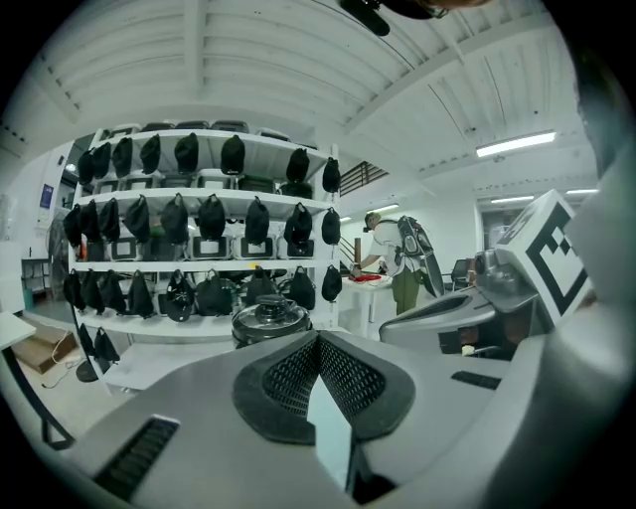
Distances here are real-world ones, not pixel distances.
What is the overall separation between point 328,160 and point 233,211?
889 millimetres

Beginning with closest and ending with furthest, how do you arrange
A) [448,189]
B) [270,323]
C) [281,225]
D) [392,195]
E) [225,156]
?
[270,323] → [225,156] → [281,225] → [448,189] → [392,195]

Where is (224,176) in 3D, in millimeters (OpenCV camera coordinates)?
(-642, -556, 879)

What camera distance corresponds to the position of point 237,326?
373mm

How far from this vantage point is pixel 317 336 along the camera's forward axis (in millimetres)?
100

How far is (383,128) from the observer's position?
167.3 cm

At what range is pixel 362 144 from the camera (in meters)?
1.962

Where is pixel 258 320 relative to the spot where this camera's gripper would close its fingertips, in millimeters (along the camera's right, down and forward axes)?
(-174, 133, 291)

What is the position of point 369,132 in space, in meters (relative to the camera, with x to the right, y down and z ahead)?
(0.781, -1.835, 1.793)

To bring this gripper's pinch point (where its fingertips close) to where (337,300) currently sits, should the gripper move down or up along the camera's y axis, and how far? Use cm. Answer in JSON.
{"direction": "down", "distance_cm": 28.7}

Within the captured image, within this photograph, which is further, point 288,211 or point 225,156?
point 288,211

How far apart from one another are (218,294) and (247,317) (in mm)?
403

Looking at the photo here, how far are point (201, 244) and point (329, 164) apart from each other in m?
1.059

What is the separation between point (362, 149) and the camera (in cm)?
200.8

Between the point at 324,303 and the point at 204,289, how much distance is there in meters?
0.882

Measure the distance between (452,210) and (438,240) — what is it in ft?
2.782

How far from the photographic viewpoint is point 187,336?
65.8 cm

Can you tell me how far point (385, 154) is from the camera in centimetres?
221.8

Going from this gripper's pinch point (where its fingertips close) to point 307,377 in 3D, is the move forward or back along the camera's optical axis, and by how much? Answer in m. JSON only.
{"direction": "back", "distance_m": 0.028}

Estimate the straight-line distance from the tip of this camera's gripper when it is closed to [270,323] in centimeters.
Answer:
34.1

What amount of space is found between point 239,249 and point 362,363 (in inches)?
41.92

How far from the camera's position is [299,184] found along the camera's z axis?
1133 millimetres

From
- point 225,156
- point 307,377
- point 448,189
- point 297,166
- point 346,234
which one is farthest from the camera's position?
point 346,234

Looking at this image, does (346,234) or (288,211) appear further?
(346,234)

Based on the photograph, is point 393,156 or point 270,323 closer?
point 270,323

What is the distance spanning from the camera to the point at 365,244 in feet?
16.271

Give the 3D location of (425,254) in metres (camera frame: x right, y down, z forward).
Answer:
(0.996, -0.011, 1.195)
